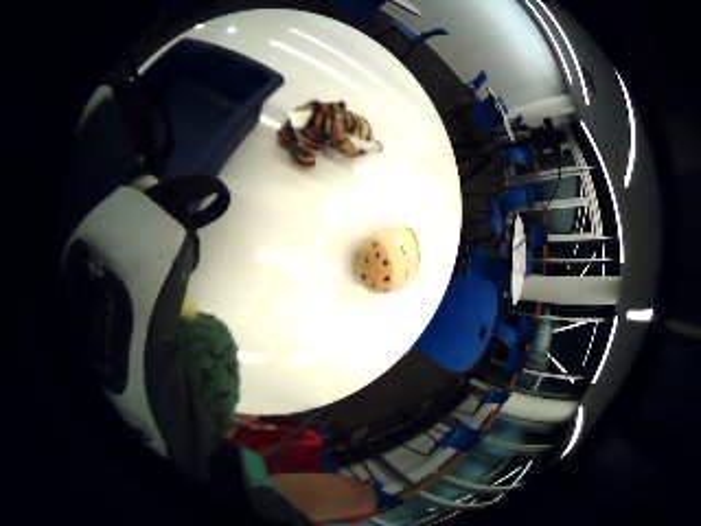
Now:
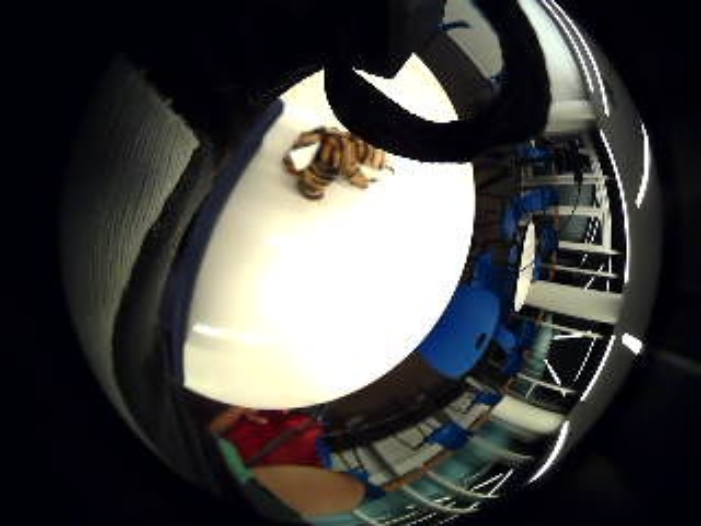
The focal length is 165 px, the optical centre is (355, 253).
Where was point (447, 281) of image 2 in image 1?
[445, 264]
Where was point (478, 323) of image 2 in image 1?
[479, 308]
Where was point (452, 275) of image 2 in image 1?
[449, 259]
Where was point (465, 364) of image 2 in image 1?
[469, 358]
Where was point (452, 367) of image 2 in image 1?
[455, 360]
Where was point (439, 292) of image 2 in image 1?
[438, 273]
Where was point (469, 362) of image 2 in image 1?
[473, 356]
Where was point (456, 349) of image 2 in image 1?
[461, 340]
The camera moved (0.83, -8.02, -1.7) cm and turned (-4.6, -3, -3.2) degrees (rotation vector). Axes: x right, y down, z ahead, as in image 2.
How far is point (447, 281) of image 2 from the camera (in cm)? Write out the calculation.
Match in image 1: (445, 264)
Lens distortion: too large to triangulate
Depth by eye ≈ 48.5 cm
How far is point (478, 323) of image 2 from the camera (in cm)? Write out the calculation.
Match in image 1: (479, 308)
Lens distortion: too large to triangulate
Depth by eye ≈ 60.6 cm
